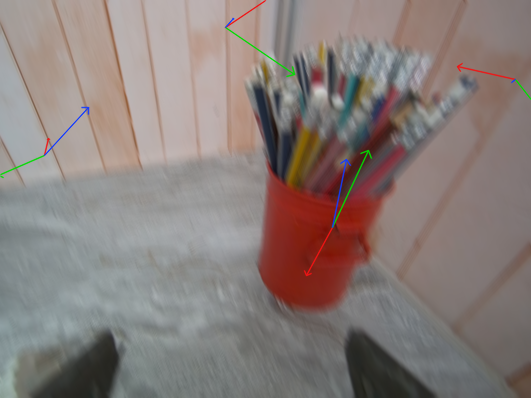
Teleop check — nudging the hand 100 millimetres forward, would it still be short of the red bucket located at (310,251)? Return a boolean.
False
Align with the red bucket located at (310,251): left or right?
Right
